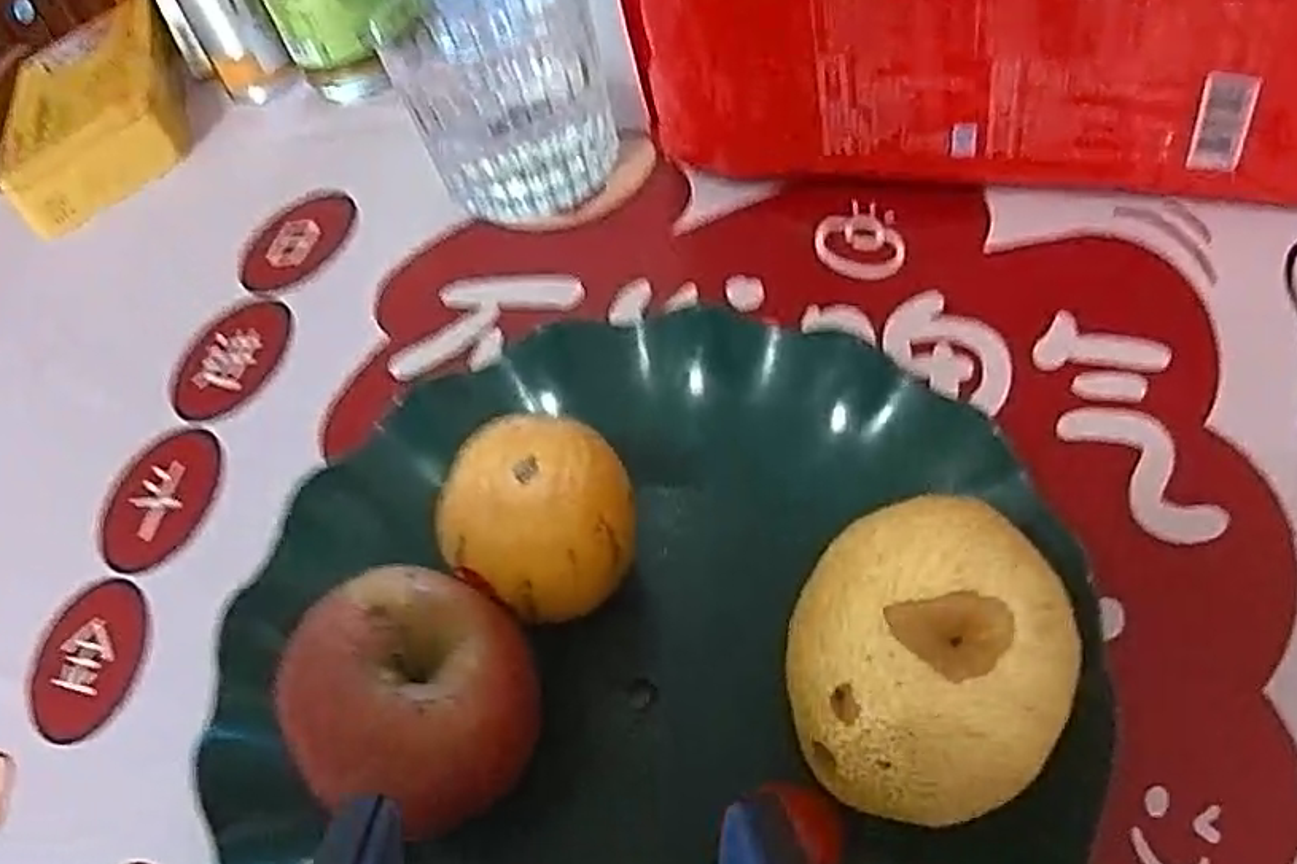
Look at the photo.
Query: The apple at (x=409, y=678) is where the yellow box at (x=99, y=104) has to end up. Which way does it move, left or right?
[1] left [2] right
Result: 2
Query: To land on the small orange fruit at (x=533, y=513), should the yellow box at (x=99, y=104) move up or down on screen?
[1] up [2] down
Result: 2
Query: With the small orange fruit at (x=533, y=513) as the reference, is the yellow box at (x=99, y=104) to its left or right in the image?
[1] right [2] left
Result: 2
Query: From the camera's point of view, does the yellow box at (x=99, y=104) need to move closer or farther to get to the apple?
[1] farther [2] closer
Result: 2
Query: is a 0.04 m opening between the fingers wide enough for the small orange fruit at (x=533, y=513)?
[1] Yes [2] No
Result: 2
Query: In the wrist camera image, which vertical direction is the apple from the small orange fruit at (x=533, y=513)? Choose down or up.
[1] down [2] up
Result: 1
